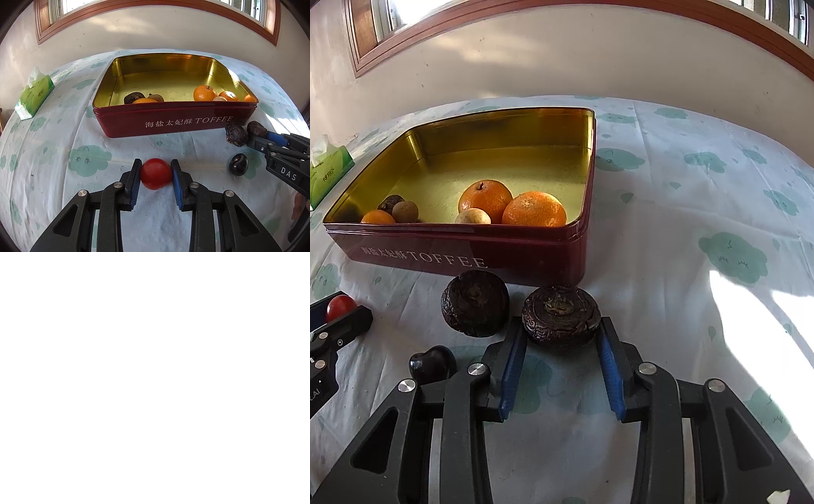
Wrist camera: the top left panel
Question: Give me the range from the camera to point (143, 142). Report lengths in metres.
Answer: ~0.15 metres

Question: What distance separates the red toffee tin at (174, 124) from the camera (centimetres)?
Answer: ~14 centimetres

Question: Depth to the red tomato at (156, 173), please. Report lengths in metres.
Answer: ~0.10 metres

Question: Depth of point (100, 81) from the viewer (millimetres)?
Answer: ~247 millimetres

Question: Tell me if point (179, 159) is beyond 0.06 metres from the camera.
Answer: yes

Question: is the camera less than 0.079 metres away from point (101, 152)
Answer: no

